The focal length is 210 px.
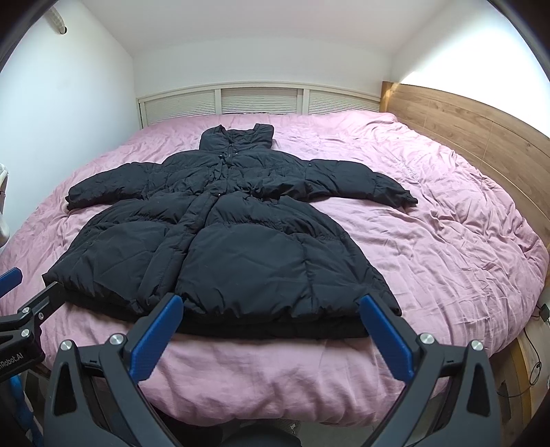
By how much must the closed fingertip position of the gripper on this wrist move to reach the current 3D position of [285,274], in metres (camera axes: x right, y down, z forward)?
(0.015, 0.018, 0.132)

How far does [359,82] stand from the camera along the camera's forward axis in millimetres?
1381

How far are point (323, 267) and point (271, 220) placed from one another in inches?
5.08

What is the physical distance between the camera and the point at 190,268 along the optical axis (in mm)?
250

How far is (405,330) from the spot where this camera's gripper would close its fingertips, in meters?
0.082

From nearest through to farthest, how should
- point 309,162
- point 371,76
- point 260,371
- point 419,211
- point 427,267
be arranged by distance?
point 260,371, point 427,267, point 419,211, point 309,162, point 371,76

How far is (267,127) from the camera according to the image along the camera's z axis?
2.652ft

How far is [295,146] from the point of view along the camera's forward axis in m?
0.850

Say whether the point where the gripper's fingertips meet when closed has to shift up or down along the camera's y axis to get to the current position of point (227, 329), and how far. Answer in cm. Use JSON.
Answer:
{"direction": "down", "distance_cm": 7.9}

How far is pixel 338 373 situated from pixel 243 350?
4.77 inches

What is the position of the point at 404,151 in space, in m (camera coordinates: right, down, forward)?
(0.609, -0.367, 0.789)

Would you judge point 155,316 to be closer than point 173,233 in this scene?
Yes

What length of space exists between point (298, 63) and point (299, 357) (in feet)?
6.108

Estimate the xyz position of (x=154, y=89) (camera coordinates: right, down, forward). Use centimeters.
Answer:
(-103.8, -125.2, 134.0)

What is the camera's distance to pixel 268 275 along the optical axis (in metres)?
0.253

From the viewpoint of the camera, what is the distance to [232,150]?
0.720 metres

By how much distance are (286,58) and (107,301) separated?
72.94 inches

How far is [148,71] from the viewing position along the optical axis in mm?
1213

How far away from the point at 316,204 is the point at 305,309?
1.101ft

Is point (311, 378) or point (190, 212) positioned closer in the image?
point (311, 378)

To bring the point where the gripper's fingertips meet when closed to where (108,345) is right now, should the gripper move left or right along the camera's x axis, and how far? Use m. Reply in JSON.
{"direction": "left", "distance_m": 0.066}

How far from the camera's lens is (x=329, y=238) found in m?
0.375

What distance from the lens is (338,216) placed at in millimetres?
486

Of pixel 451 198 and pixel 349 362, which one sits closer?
pixel 349 362

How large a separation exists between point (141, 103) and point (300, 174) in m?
1.838

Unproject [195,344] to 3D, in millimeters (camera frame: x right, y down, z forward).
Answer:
(-94, 138, 219)

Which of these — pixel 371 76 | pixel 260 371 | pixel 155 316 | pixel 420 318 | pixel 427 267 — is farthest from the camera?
pixel 371 76
